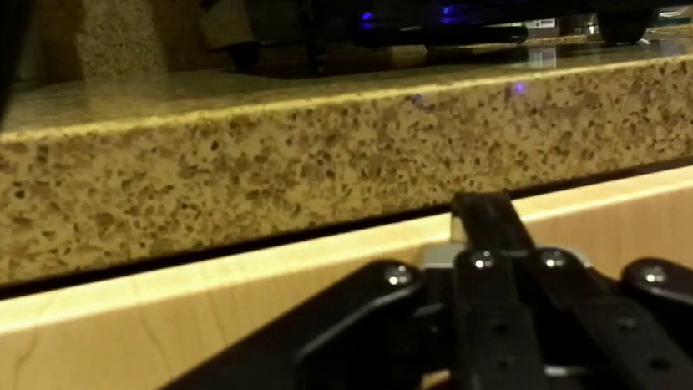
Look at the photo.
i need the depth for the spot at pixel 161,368 roughly 15.6 centimeters
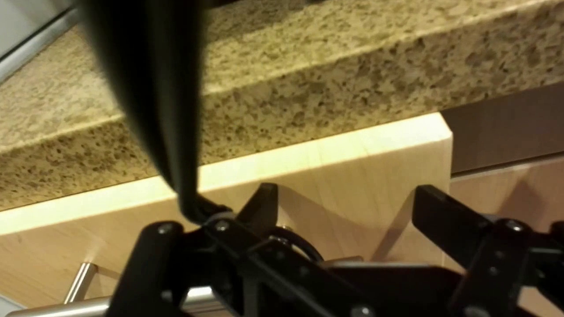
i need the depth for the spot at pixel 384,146 roughly 14.0 centimeters
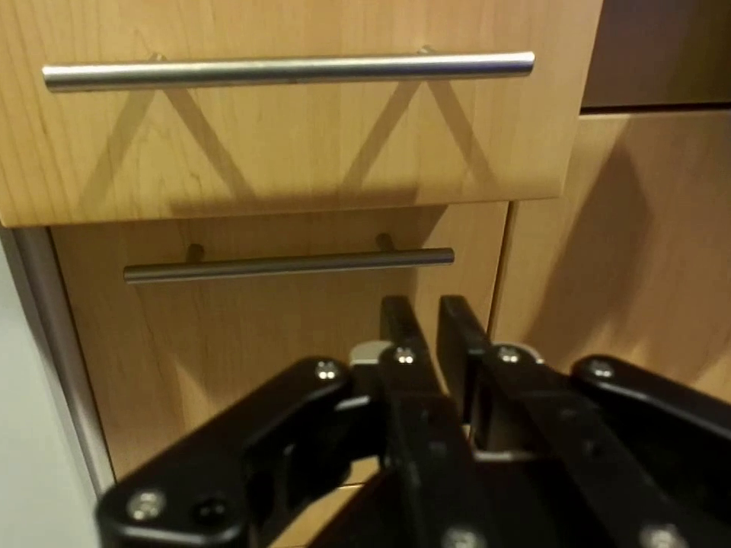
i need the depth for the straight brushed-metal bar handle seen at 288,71 roughly 23.4 centimeters
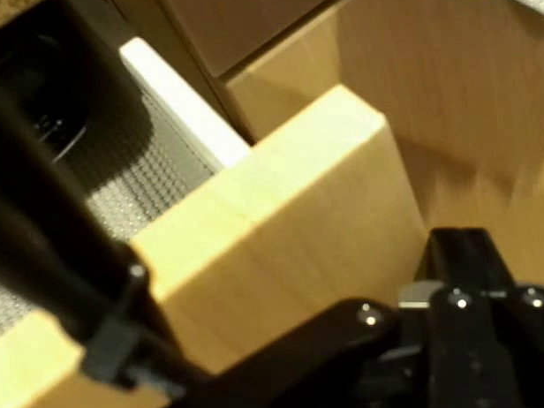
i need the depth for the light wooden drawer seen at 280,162 roughly 14.5 centimeters
